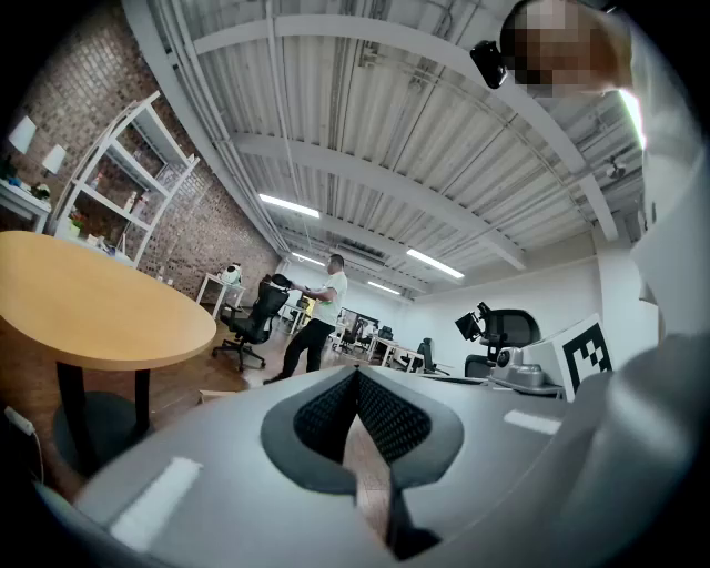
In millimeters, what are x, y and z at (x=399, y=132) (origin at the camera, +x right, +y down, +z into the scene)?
(514, -1636, 1428)

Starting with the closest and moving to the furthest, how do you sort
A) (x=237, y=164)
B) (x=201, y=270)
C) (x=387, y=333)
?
(x=237, y=164) → (x=201, y=270) → (x=387, y=333)

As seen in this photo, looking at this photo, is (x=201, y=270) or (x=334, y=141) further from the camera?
(x=201, y=270)

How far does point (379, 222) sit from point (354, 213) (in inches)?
21.34

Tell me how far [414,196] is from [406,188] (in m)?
0.155

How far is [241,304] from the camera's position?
4662 millimetres

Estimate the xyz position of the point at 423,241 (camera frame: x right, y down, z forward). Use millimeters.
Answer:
(1457, -856, 3264)

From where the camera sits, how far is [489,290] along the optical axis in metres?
2.891

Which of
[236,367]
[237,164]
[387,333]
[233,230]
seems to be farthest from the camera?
[387,333]

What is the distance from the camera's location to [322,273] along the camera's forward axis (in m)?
5.631

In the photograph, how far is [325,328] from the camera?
162.2cm

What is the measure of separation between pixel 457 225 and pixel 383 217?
1380mm

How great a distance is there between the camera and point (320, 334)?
1.605 metres

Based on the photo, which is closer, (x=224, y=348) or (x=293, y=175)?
(x=224, y=348)

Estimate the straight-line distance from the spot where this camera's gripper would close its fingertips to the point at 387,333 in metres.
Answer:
5.300

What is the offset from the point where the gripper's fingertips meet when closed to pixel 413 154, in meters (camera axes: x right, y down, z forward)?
(0.709, -1.569, 1.530)

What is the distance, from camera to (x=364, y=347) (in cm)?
574.4

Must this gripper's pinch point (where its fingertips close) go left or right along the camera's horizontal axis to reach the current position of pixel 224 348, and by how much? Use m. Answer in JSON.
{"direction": "left", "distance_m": 1.540}

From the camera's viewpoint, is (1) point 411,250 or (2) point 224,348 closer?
(2) point 224,348

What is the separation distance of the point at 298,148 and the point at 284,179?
1.079 meters

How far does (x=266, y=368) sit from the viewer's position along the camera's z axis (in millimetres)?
1855

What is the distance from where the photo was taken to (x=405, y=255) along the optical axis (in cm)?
361.9

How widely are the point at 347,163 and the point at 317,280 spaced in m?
4.129

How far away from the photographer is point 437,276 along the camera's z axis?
182.28 inches

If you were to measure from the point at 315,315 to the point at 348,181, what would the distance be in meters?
2.135

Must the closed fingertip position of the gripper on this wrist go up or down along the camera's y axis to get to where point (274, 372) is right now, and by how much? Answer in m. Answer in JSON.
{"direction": "down", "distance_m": 1.081}

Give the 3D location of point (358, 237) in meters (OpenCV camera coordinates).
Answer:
(0.136, -0.977, 3.587)
